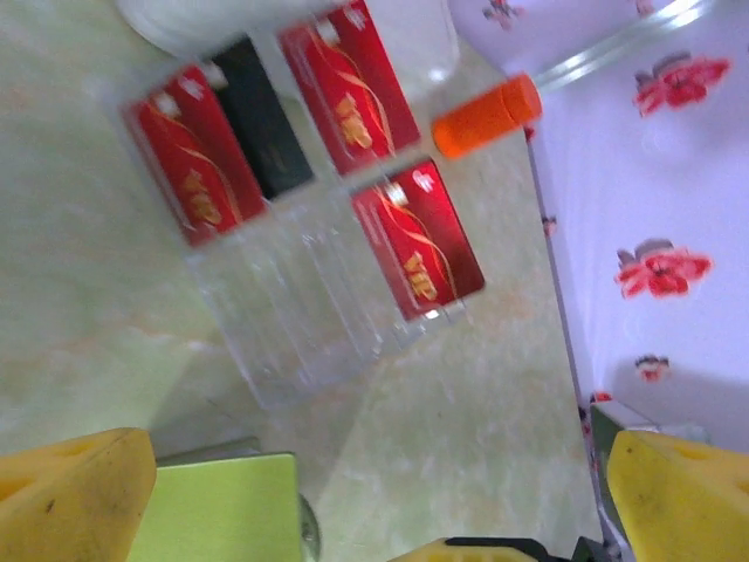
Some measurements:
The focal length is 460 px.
Next: overall length of the red credit card @ [406, 216]. Reply in plain English.
Answer: At full length, the red credit card @ [406, 216] measures close to 8.5 cm.
What's the z-distance of the red credit card @ [406, 216] from the camera? Reply in plain English.
Answer: The red credit card @ [406, 216] sits 27.7 cm from the camera.
Can I get the width of the red credit card @ [406, 216]? Reply in plain English.
Answer: The real-world width of the red credit card @ [406, 216] is close to 5.3 cm.
